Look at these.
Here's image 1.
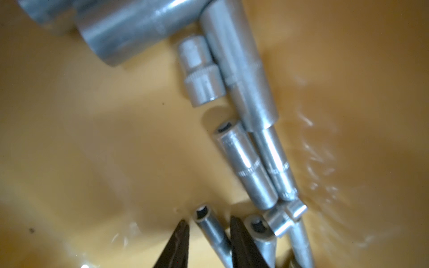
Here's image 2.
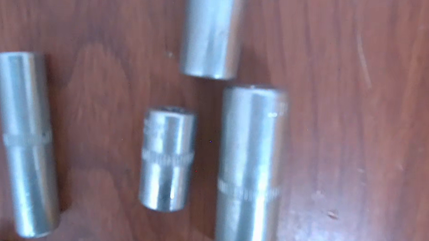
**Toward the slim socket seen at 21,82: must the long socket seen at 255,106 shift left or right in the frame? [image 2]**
left

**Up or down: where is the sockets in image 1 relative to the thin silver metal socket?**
up

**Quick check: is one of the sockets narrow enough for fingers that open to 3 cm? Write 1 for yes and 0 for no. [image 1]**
1

